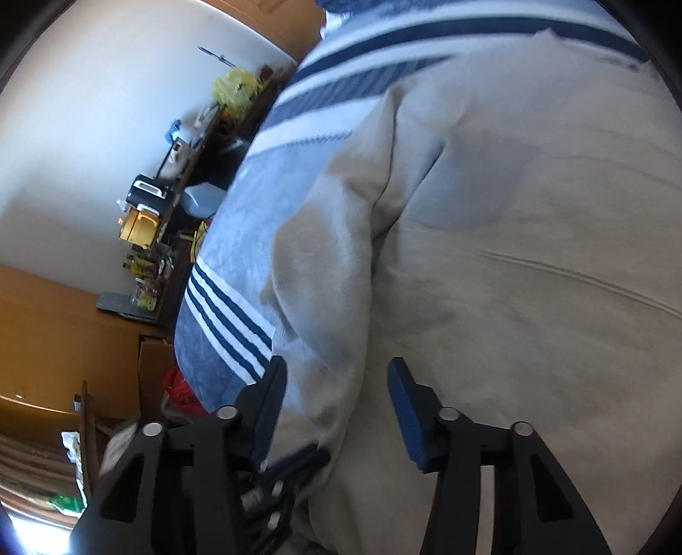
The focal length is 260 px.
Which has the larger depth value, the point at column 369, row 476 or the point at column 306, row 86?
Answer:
the point at column 306, row 86
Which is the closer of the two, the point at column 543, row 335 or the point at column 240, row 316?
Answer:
the point at column 543, row 335
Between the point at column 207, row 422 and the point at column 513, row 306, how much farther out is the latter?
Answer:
5.6 cm
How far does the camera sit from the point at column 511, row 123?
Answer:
13.7 cm
